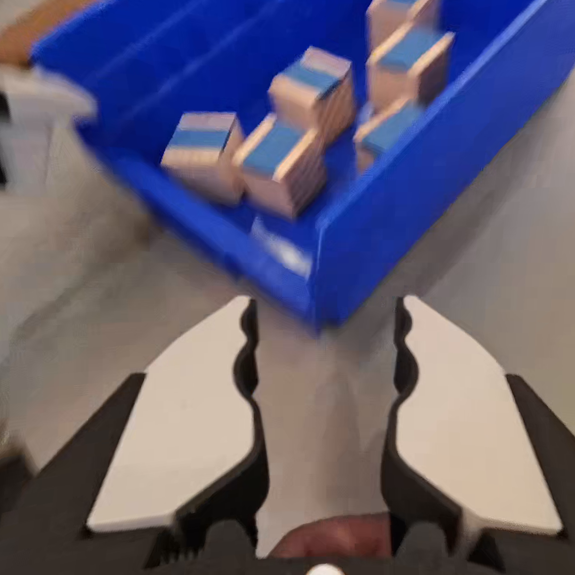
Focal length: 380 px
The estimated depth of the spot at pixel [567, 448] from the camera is 2.5 in.
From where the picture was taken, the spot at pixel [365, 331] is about 8.3 in away.
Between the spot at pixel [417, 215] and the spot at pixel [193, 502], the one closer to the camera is the spot at pixel [193, 502].
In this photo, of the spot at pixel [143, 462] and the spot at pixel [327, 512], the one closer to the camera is the spot at pixel [143, 462].
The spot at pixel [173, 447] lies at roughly 2.9 in from the camera.
